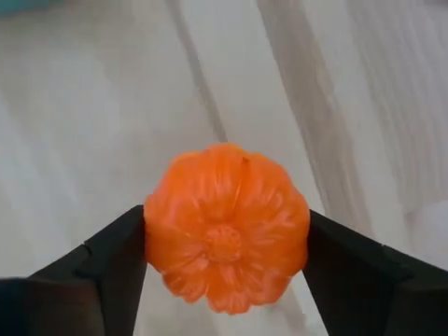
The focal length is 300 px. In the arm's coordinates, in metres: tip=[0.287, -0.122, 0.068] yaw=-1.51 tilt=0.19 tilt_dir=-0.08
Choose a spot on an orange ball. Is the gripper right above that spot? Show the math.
Orange ball: pixel (226, 227)
Going straight down, the gripper lands at: (228, 223)
Error right in the image ≈ -0.004 m
Error up in the image ≈ 0.007 m
Image right, in the arm's axes = (cos(yaw), sin(yaw)) = (cos(-1.51), sin(-1.51)) = (0.061, -0.998)
Image up, in the arm's axes = (-sin(yaw), cos(yaw)) = (0.998, 0.061)
Move = error right × image right + error up × image up = -0.004 × (0.061, -0.998) + 0.007 × (0.998, 0.061) = (0.007, 0.004) m
Target = tip + move = (0.287, -0.122) + (0.007, 0.004) = (0.294, -0.118) m
Length of the move = √(0.007² + 0.004²) = 0.008 m
Lined up (within 0.02 m)? 0.008 < 0.02, so yes
